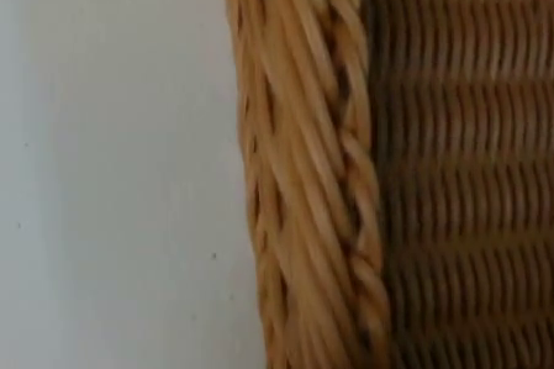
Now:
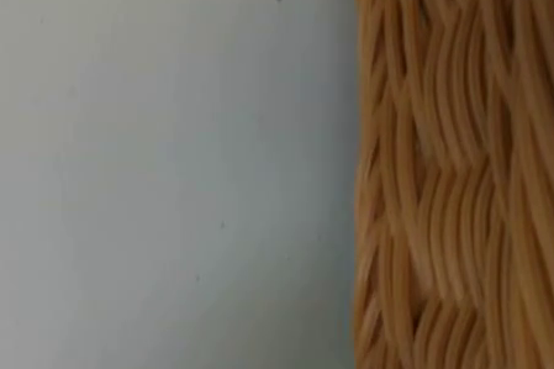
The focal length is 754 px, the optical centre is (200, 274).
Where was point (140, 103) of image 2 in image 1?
[102, 151]
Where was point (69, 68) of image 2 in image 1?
[21, 132]
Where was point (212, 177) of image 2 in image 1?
[195, 210]
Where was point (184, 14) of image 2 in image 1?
[136, 55]
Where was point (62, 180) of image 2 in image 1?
[30, 242]
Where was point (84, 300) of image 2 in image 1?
[72, 355]
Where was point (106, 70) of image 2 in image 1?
[61, 126]
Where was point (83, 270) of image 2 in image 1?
[66, 326]
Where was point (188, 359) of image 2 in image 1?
out of view
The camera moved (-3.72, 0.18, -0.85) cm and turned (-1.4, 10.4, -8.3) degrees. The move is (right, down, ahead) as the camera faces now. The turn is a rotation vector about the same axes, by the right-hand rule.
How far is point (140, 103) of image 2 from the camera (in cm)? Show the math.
In image 1: (102, 151)
Lens distortion: small
Without the rotation = (102, 151) rotated by (1.4, -10.4, 8.3) degrees = (-21, 103)
Parallax in x = -21 - 140 = -161 px
Pixels from centre = -21 - 200 = -221 px
Depth = (focal length · move right - pixels from centre · move ahead) / parallax = (754 · (-3.72) - (-221) · (-0.85)) / (-161) = (-2804.88 - 187.85) / (-161) = -2992.73 / (-161) = 18.6 cm
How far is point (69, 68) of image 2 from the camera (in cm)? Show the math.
In image 1: (21, 132)
Lens distortion: small
Without the rotation = (21, 132) rotated by (1.4, -10.4, 8.3) degrees = (-107, 67)
Parallax in x = -107 - 69 = -176 px
Pixels from centre = -107 - 200 = -307 px
Depth = (focal length · move right - pixels from centre · move ahead) / parallax = (754 · (-3.72) - (-307) · (-0.85)) / (-176) = (-2804.88 - 260.95) / (-176) = -3065.83 / (-176) = 17.4 cm
